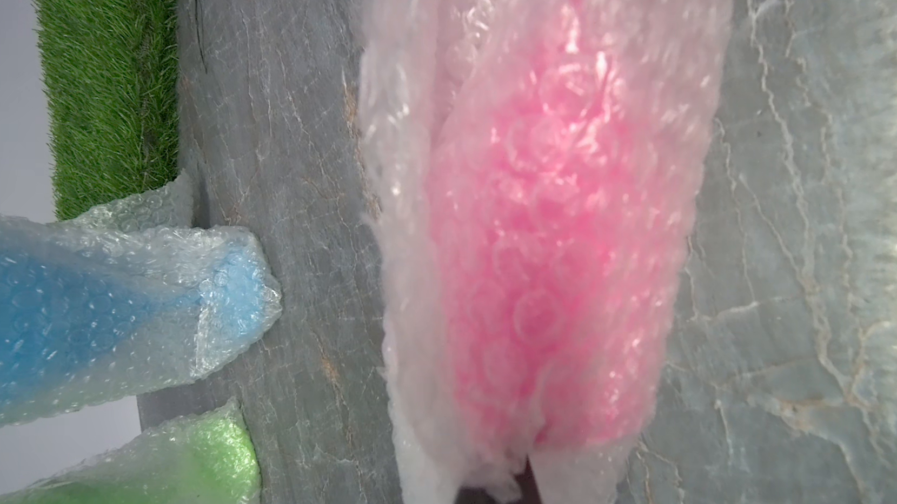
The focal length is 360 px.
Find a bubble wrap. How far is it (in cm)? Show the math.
Location: (104, 315)
Endpoints: (110, 205), (125, 395)
Size in the image = sqrt((125 - 110)**2 + (395 - 205)**2) = 191 px
Real size ~ 11.3 cm
Depth = focal length * real size / size in the image = 360 * 11.3 / 191 = 21.3 cm
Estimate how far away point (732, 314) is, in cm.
14.0
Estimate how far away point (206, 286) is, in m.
0.269
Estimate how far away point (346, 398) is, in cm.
25.1
